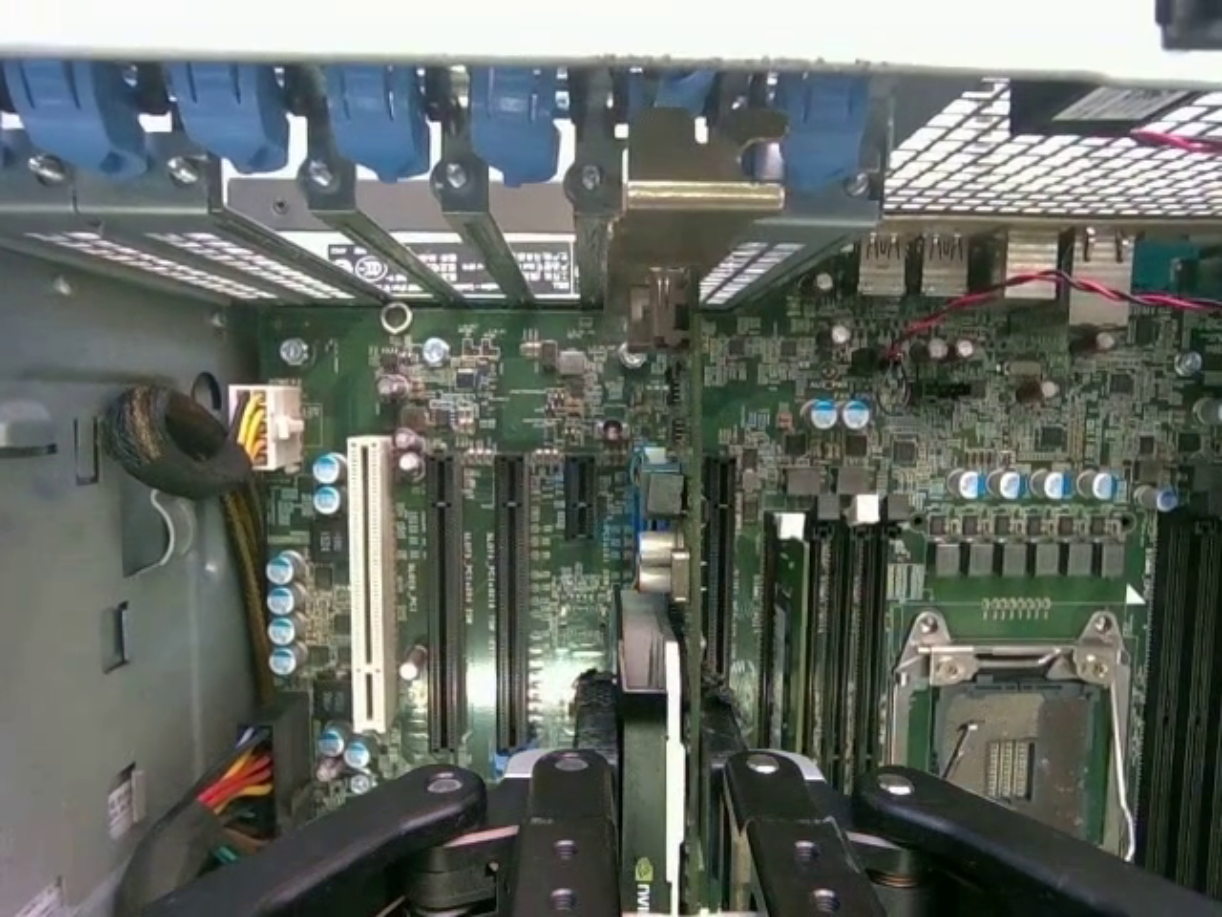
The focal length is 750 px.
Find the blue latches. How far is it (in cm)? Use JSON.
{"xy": [375, 115], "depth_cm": 9.9}
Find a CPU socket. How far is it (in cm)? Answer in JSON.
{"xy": [1007, 738], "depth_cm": 23.5}
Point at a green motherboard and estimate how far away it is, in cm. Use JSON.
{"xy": [516, 404], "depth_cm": 22.4}
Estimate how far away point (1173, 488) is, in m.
0.231
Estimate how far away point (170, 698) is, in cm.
18.9
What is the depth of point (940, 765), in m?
0.235
